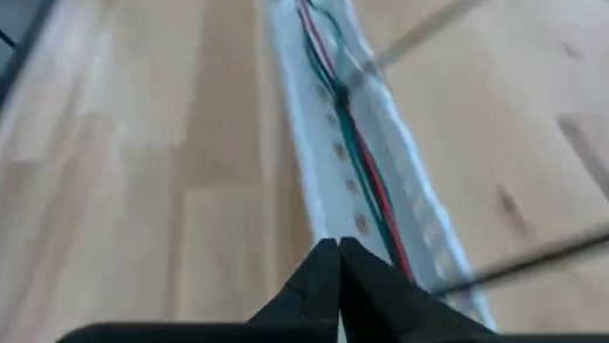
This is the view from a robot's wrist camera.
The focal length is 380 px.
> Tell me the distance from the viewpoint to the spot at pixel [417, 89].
256 mm
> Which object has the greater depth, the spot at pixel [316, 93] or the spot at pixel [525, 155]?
The spot at pixel [316, 93]
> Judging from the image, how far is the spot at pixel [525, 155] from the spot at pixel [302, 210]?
131 mm
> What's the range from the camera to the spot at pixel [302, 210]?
207 mm
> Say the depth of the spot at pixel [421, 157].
222 mm
